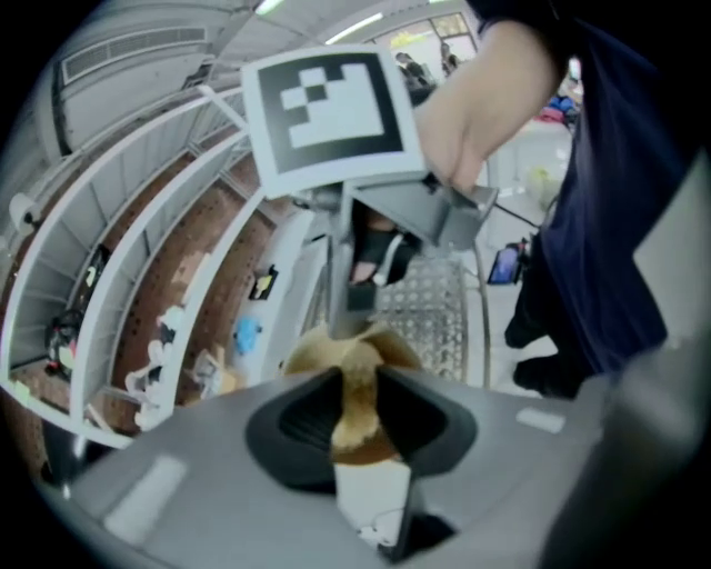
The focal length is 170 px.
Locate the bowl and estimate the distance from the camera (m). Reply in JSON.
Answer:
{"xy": [321, 352], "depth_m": 0.152}

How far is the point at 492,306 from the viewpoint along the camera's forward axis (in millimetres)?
807

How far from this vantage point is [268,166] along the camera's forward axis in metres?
0.062

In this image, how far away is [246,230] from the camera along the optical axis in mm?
1407

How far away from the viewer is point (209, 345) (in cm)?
100.5

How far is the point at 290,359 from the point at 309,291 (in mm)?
1410

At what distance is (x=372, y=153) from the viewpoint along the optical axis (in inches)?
2.57

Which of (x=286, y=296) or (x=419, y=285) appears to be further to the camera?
(x=286, y=296)

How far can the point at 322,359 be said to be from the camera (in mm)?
153

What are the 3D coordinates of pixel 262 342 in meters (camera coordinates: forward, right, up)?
(0.818, -0.516, -0.322)

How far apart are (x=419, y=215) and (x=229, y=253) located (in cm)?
167.0

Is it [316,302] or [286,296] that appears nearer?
[316,302]

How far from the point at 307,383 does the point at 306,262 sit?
5.908 feet

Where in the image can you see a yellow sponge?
(356,400)

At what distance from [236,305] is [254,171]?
4.704 feet

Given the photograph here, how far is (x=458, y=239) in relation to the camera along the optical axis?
0.381ft

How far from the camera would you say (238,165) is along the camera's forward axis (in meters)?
1.295

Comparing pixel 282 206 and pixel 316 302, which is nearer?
pixel 316 302

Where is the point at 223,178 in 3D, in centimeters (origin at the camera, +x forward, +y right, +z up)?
(114.2, -122.4, 97.7)
